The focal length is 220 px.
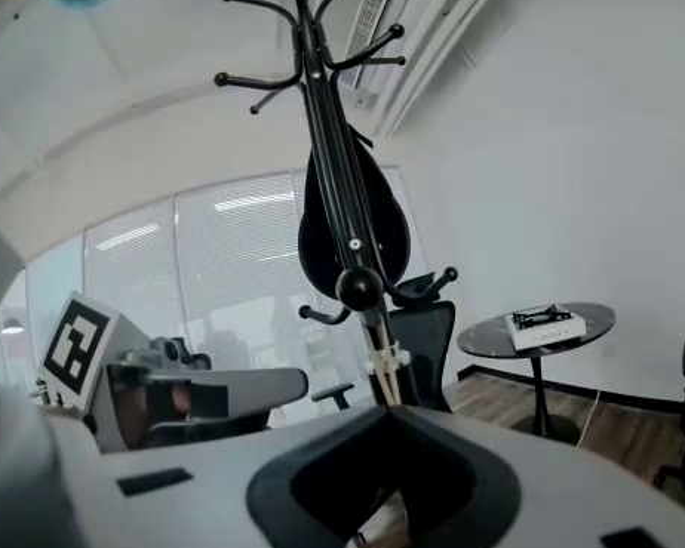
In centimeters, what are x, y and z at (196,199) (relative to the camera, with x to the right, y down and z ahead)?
(-128.3, -65.6, 182.6)

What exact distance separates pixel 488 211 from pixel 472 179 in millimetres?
320

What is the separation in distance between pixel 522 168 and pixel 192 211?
8.452ft

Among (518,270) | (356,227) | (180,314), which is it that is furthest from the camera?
(180,314)

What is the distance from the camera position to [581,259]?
2.825 feet

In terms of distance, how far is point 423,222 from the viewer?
214.8 centimetres

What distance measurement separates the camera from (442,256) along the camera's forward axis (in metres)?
2.094

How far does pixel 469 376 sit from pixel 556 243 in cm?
160.5

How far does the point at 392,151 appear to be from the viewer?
2.254 m

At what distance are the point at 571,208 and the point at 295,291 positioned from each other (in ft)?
6.589

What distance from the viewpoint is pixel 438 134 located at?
189.2cm

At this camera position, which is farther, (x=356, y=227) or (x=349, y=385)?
(x=349, y=385)

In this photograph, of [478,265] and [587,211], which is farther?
[478,265]

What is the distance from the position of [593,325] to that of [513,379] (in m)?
1.351

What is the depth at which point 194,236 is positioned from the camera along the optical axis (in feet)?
5.832

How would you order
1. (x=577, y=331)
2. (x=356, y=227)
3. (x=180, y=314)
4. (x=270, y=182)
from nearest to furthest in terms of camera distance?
1. (x=356, y=227)
2. (x=577, y=331)
3. (x=180, y=314)
4. (x=270, y=182)

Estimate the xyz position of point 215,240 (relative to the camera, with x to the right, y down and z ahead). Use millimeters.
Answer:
(-1048, -282, 1795)

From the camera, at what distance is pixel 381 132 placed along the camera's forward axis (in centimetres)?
221.3

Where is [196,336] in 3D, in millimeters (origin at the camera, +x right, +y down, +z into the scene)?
(-1179, 472, 1650)

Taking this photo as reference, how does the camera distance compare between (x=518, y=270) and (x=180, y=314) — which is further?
(x=180, y=314)

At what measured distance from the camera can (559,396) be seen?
987 mm

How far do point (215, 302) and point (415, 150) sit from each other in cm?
248.6

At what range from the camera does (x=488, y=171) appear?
144.2 cm
